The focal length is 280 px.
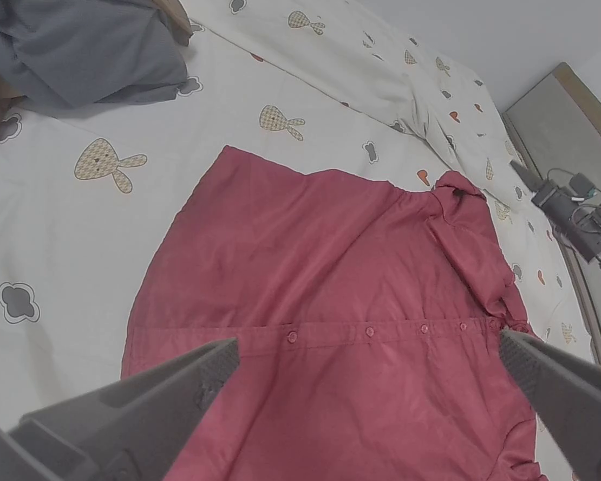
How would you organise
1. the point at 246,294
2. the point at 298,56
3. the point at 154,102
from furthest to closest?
the point at 298,56 > the point at 154,102 > the point at 246,294

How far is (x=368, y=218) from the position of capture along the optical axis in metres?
0.41

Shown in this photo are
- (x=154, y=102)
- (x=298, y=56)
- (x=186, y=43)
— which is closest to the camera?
(x=154, y=102)

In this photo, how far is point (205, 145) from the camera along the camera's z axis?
0.37 metres

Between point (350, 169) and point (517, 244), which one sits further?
point (517, 244)

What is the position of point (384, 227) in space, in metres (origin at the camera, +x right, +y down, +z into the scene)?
(0.129, -0.019, 0.422)

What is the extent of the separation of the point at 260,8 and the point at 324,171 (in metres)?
0.41

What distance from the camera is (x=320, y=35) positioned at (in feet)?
1.62

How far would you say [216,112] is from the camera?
40.3 centimetres

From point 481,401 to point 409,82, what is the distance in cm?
63.2

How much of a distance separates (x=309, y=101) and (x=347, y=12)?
0.44m

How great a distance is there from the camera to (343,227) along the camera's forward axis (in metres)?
0.39

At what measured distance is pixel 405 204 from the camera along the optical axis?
44.0 cm

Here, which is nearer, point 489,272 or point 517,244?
point 489,272

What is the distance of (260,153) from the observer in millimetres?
405

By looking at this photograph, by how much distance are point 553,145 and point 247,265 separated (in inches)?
48.83

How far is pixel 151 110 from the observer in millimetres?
359

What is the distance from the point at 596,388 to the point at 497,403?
0.45 meters

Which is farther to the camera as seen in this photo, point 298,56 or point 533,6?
point 533,6

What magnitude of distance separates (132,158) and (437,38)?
1.10 m

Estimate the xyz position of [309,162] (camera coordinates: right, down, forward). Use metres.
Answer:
(0.013, -0.122, 0.435)

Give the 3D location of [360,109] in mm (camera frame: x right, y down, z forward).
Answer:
(122, -282, 553)

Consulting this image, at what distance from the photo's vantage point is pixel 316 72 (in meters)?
0.52
